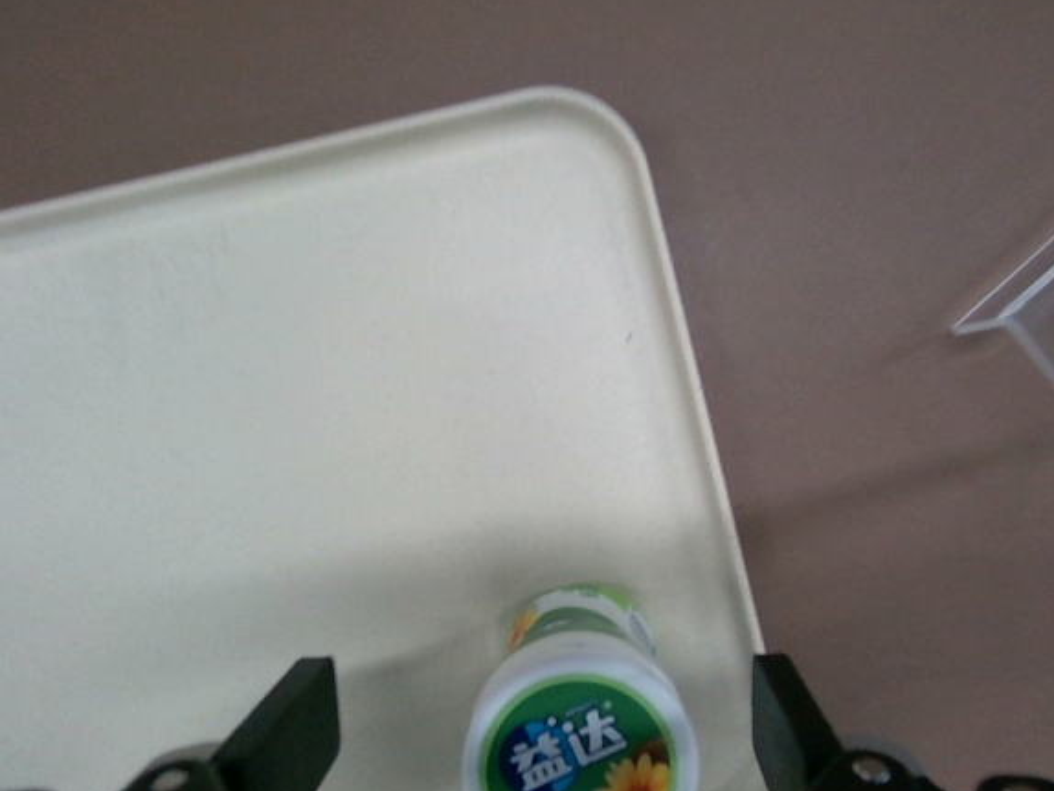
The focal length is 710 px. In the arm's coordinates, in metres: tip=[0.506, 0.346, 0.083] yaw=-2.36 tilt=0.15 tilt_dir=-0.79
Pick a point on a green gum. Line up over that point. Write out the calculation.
Green gum: pixel (579, 749)
Where the gripper would land: (553, 652)
Offset right in the image ≈ 0.006 m
Offset up in the image ≈ -0.021 m
Image right, in the arm's axes = (cos(yaw), sin(yaw)) = (cos(-2.36), sin(-2.36)) = (-0.710, -0.704)
Image up, in the arm's axes = (-sin(yaw), cos(yaw)) = (0.704, -0.710)
Move = offset right × image right + offset up × image up = 0.006 × (-0.710, -0.704) + (-0.021) × (0.704, -0.710) = (-0.019, 0.011) m
New position = tip + move = (0.506, 0.346) + (-0.019, 0.011) = (0.487, 0.357) m
Distance to move = √((-0.019)² + 0.011²) = 0.022 m
Lined up before moving (within 0.02 m)? 0.022 ≥ 0.02, so no
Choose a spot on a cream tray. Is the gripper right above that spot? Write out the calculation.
Cream tray: pixel (331, 345)
Where the gripper would land: (553, 652)
Offset right in the image ≈ -0.080 m
Offset up in the image ≈ 0.082 m
Image right, in the arm's axes = (cos(yaw), sin(yaw)) = (cos(-2.36), sin(-2.36)) = (-0.710, -0.704)
Image up, in the arm's axes = (-sin(yaw), cos(yaw)) = (0.704, -0.710)
Move = offset right × image right + offset up × image up = -0.080 × (-0.710, -0.704) + 0.082 × (0.704, -0.710) = (0.115, -0.002) m
New position = tip + move = (0.506, 0.346) + (0.115, -0.002) = (0.621, 0.344) m
Distance to move = √(0.115² + (-0.002)²) = 0.115 m
Lined up (within 0.02 m)? 0.115 ≥ 0.02, so no
